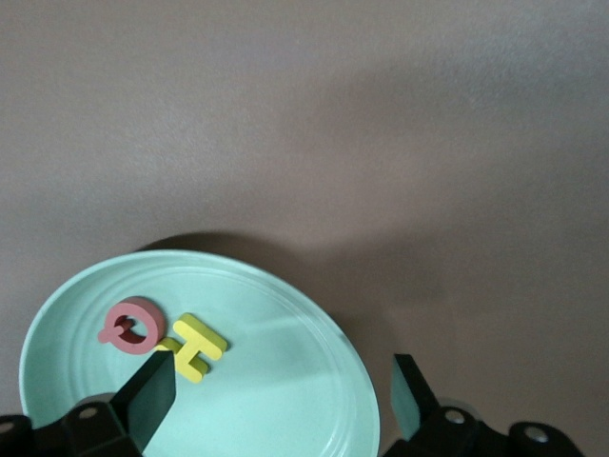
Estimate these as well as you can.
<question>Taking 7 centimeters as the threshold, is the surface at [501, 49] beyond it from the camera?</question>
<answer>Yes</answer>
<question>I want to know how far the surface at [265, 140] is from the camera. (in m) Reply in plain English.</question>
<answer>Along the camera's viewing axis, the surface at [265, 140] is 0.181 meters out.</answer>
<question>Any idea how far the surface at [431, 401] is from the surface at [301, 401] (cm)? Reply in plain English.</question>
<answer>The straight-line distance between the surface at [431, 401] and the surface at [301, 401] is 11.6 centimeters.</answer>
